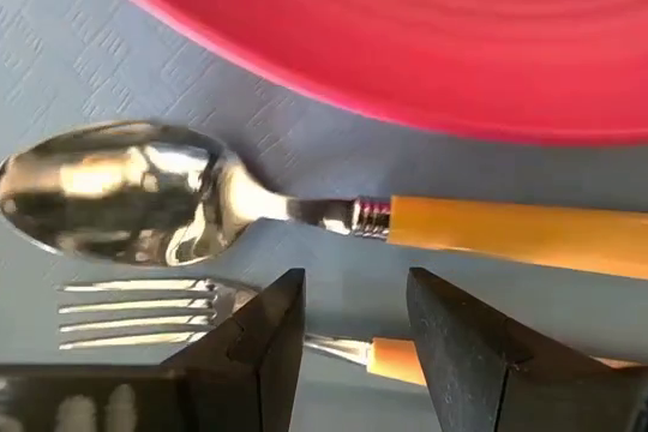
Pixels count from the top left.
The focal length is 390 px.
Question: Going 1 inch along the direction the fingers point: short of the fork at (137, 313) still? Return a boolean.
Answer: False

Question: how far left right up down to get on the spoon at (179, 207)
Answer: 1.9 inches to the left, 0.9 inches up

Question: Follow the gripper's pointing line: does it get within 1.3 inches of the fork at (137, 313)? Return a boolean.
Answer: False

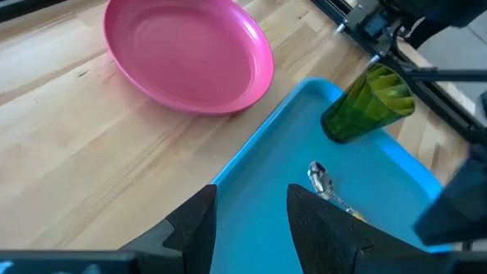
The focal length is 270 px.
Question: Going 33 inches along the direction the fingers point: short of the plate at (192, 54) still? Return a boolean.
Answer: False

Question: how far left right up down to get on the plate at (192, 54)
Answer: 2.8 inches to the left, 2.2 inches up

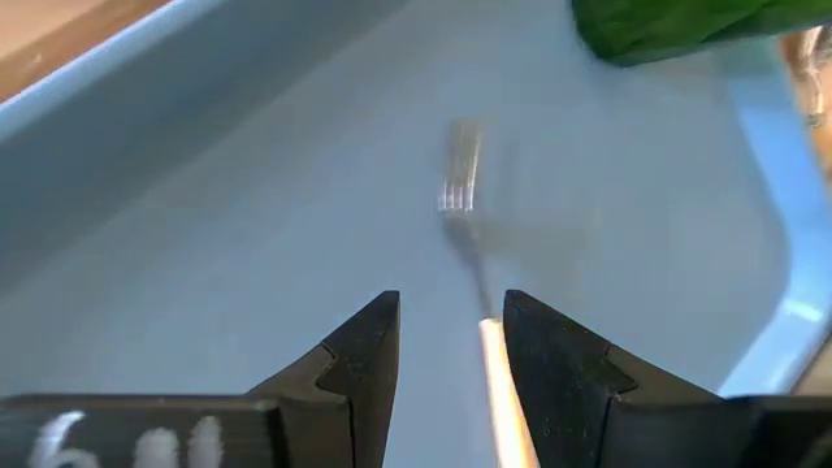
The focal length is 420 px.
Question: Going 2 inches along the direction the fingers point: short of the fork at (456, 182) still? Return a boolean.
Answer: True

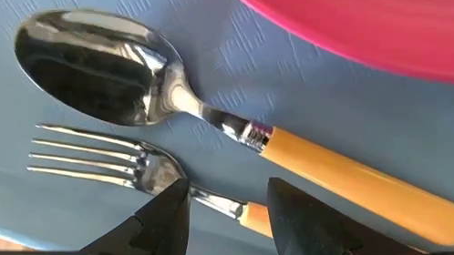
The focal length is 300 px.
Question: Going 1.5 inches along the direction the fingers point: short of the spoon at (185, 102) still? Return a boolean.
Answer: False

